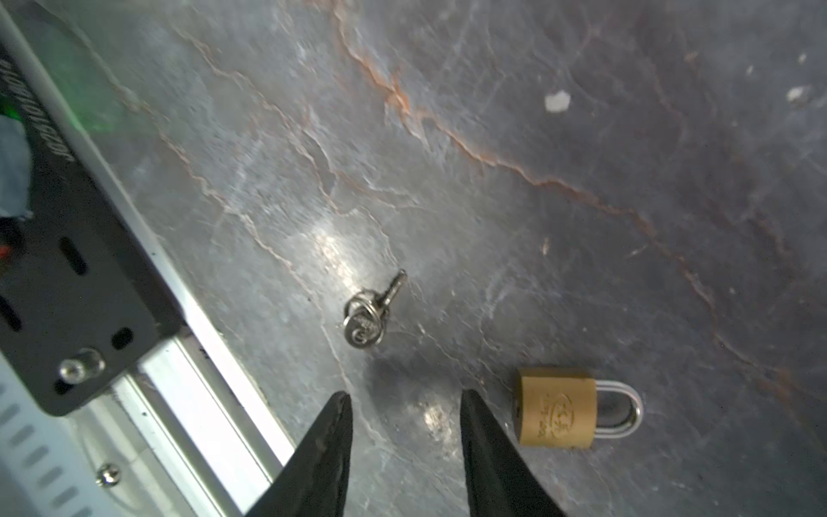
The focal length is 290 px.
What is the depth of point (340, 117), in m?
0.106
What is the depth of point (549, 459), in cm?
11.1
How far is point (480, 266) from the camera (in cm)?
10.6
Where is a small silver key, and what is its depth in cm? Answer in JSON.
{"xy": [366, 307], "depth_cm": 11.1}
